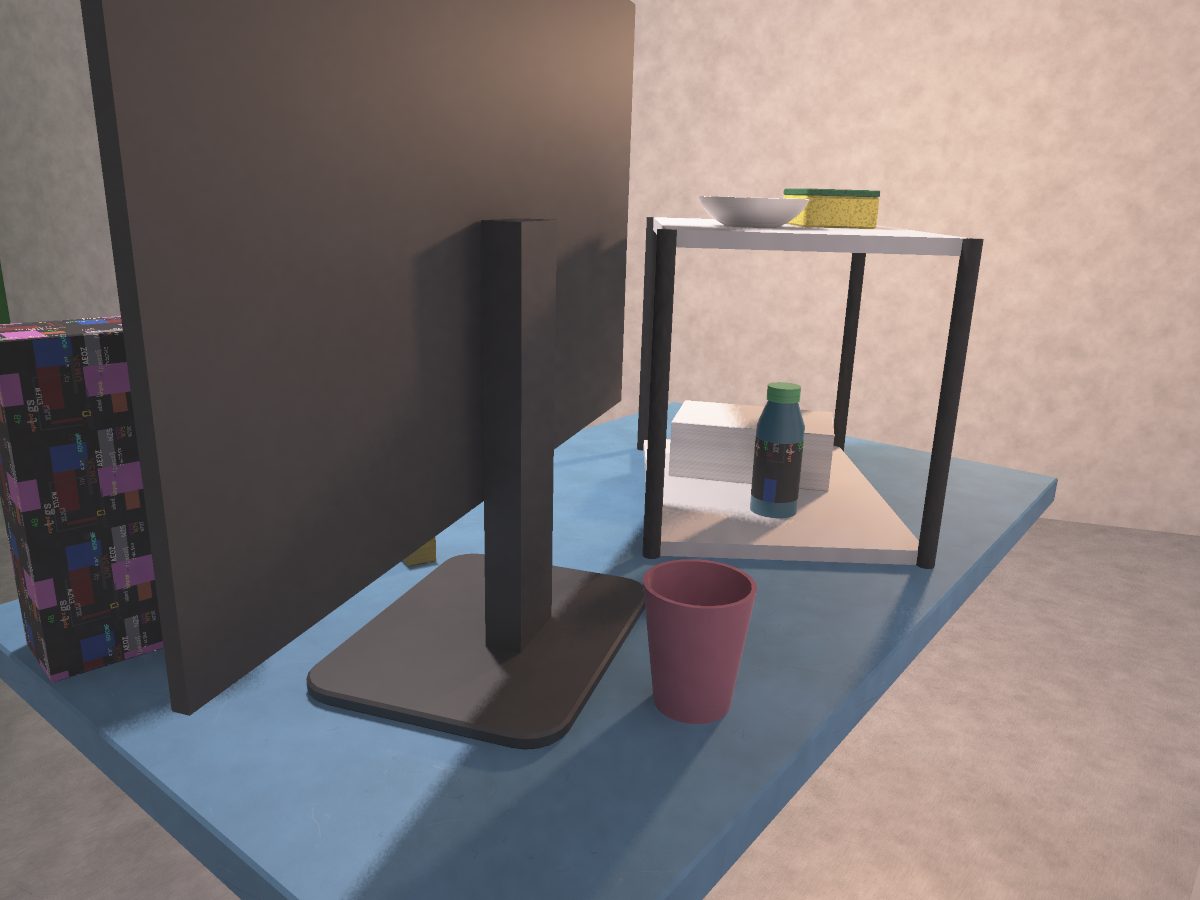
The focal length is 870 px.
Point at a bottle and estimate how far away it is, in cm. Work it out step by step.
Position in the image: (778, 453)
Opposite edges: (772, 517), (784, 382)
Size in pixels = √((784 - 772)² + (517 - 382)²) = 136 px
Actual size ≈ 12.5 cm
Distance = focal length · actual size / size in pixels = 870 · 12.5 / 136 = 80.0 cm
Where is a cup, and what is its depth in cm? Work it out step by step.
Position in the image: (696, 635)
Opposite edges: (700, 560), (700, 723)
Size in pixels = 723 - 560 = 163 px
Actual size ≈ 9.6 cm
Distance = focal length · actual size / size in pixels = 870 · 9.6 / 163 = 51.2 cm
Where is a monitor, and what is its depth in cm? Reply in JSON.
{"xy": [371, 333], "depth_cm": 40.3}
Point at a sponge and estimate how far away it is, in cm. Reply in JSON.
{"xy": [836, 208], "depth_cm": 79.5}
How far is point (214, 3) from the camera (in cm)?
29.1
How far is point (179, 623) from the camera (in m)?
0.308
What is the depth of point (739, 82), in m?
2.774
